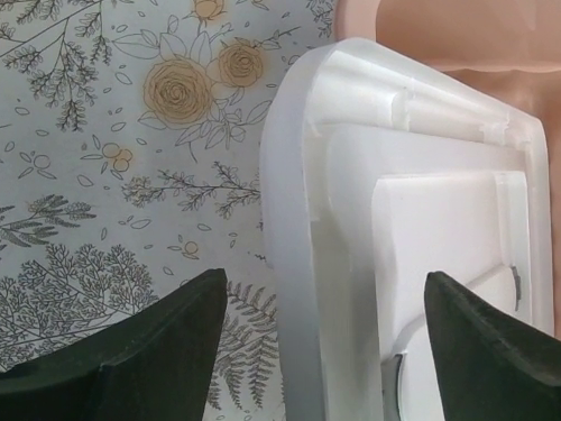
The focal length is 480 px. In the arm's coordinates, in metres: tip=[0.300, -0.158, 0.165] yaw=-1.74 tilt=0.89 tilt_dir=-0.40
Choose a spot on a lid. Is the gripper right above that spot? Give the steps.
Lid: pixel (405, 166)
Where the gripper would land: (326, 276)
Gap right in the image: about 0.029 m
Gap up in the image: about 0.035 m
Image right, in the arm's axes = (cos(yaw), sin(yaw)) = (cos(-1.74), sin(-1.74)) = (-0.168, -0.986)
Image up, in the arm's axes = (-sin(yaw), cos(yaw)) = (0.986, -0.168)
Move = gap right * image right + gap up * image up = 0.029 * (-0.168, -0.986) + 0.035 * (0.986, -0.168) = (0.030, -0.034) m
New position = tip + move = (0.300, -0.158) + (0.030, -0.034) = (0.330, -0.192) m
Length of the move = sqrt(0.030^2 + (-0.034)^2) = 0.045 m
Lined up (within 0.02 m)? 0.045 >= 0.02, so no
